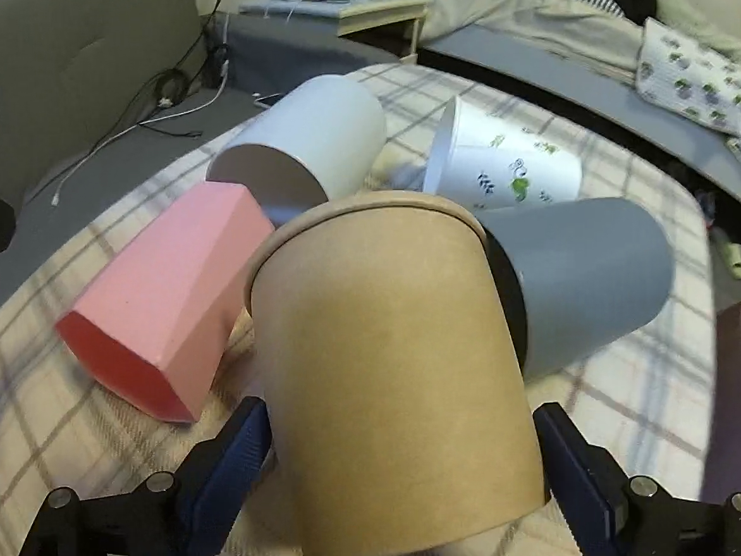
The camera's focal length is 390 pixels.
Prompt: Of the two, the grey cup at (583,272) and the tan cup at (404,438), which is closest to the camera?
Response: The tan cup is nearer.

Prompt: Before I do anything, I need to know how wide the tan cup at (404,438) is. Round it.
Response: 7 centimetres wide.

